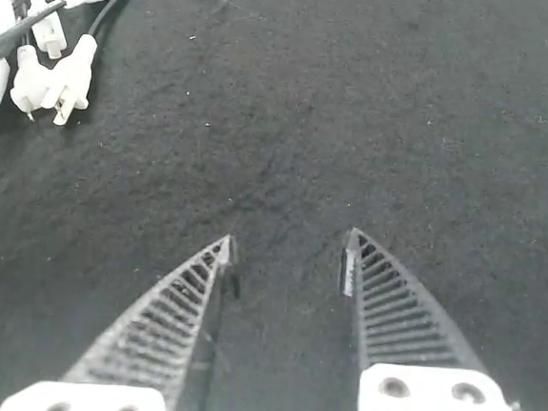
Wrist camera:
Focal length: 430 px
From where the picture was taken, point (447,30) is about 11 inches away.
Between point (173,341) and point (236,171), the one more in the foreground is point (173,341).
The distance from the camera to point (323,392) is 7 inches.
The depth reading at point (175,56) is 10 inches.
